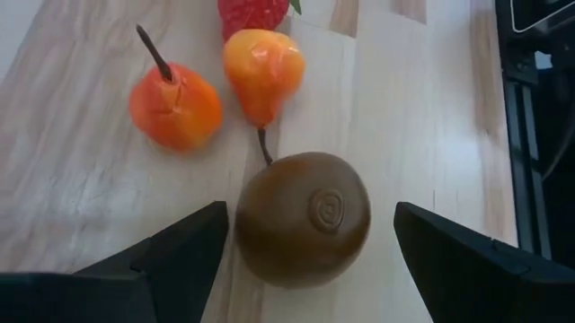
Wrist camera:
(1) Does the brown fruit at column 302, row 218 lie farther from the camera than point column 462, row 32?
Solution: No
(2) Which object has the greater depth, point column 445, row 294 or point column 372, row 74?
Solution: Point column 372, row 74
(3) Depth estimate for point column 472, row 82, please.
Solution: Approximately 159 millimeters
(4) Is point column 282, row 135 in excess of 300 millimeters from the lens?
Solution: No
